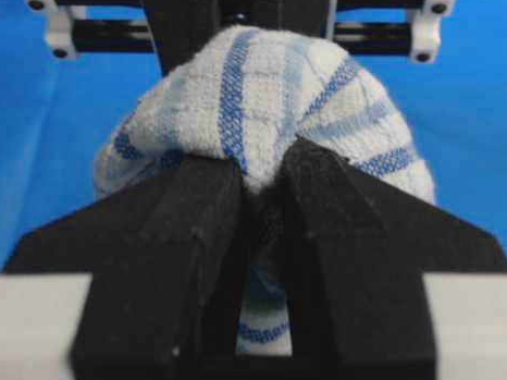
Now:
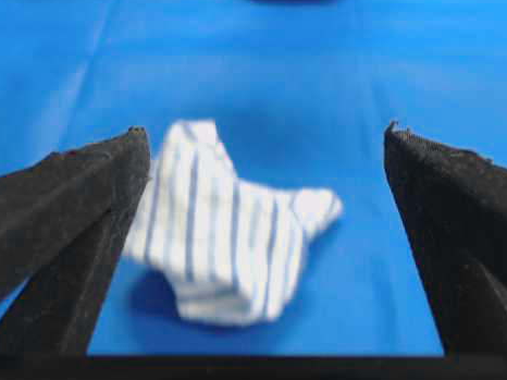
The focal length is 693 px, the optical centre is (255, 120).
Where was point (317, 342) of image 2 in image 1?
out of view
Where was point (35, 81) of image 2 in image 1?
out of view
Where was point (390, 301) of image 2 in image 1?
out of view
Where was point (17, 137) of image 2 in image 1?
out of view
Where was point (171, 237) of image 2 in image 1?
out of view
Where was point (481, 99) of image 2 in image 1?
out of view
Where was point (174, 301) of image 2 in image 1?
out of view
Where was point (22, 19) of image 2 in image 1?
out of view
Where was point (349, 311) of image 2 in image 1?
out of view
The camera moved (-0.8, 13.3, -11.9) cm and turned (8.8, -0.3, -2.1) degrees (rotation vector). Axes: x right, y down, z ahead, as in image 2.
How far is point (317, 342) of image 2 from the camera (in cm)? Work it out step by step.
Match in image 1: out of view, so can't triangulate
Depth by eye ≈ 41.3 cm
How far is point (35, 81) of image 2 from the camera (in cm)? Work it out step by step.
Match in image 1: out of view, so can't triangulate
Depth by eye ≈ 66.8 cm
